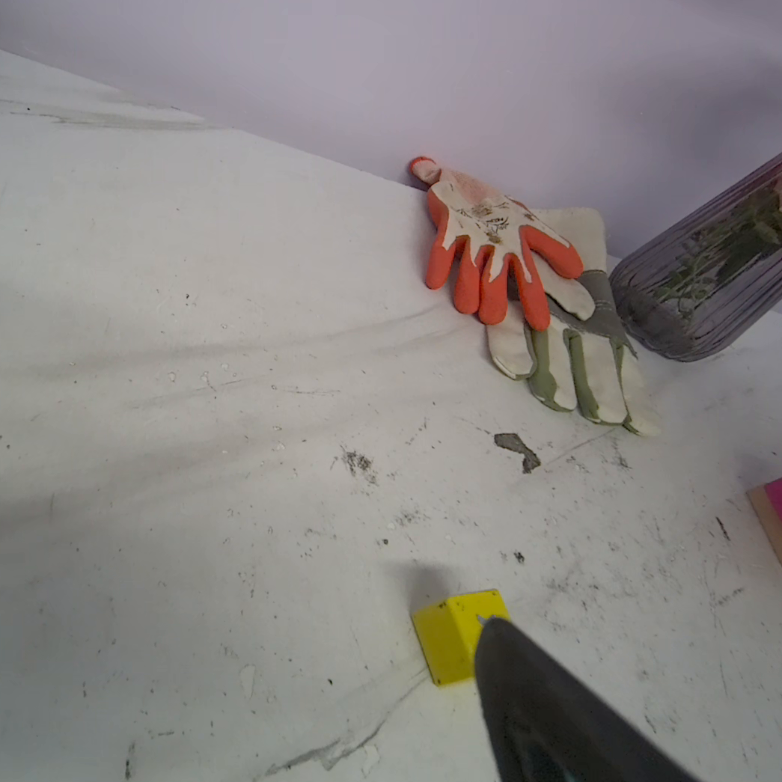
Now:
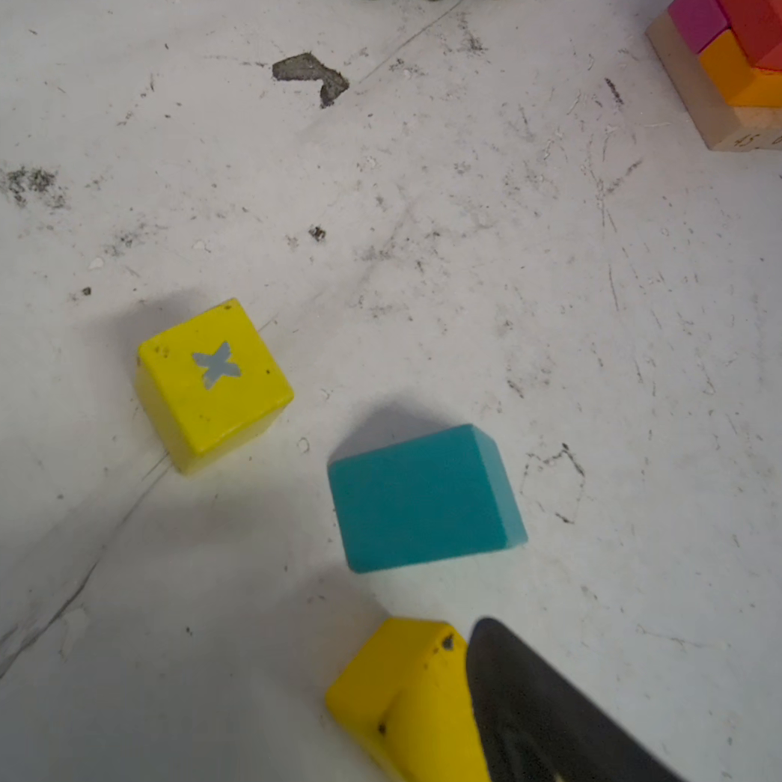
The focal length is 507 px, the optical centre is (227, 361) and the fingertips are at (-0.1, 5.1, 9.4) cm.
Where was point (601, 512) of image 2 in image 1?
out of view
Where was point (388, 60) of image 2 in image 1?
[565, 455]
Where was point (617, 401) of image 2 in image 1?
[727, 769]
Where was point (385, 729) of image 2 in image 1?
out of view
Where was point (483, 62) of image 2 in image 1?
[628, 476]
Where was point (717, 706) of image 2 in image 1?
out of view
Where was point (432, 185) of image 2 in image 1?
[593, 551]
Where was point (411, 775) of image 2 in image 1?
out of view
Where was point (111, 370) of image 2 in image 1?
[397, 598]
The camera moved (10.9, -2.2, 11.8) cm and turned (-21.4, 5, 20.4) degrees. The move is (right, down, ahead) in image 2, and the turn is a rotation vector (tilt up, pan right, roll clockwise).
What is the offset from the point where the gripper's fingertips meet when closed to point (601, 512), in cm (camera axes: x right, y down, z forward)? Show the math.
In image 1: out of view, so can't triangulate
Depth by eye ≈ 16.2 cm
Right of the camera ≈ 12.0 cm
Down from the camera ≈ 4.5 cm
From the fingertips = (right, down, depth) - fingertips = (12.0, 4.5, 16.2) - (-0.1, 5.1, 9.4) = (12.1, -0.6, 6.8) cm
Would closing now pinch that exact spot? no
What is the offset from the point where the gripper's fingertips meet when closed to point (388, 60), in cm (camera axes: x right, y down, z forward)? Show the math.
In image 1: (565, 455)
Lens distortion: small
Without the rotation = (565, 455) rotated by (21.4, -5, -20.4) degrees = (496, 151)
Parallax in x = 496 - 388 = 108 px
Pixels from centre = 496 - 227 = 269 px
Depth = (focal length × move right - pixels from centre × move ahead) / parallax = (507 × 10.9 - 269 × 11.8) / 108 = (5526.3 - 3174.2) / 108 = 2352.1 / 108 = 21.8 cm
Right of the camera ≈ 7.0 cm
Down from the camera ≈ -12.0 cm
From the fingertips = (right, down, depth) - fingertips = (7.0, -12.0, 21.8) - (-0.1, 5.1, 9.4) = (7.1, -17.1, 12.4) cm
Would closing now pinch that exact spot? no
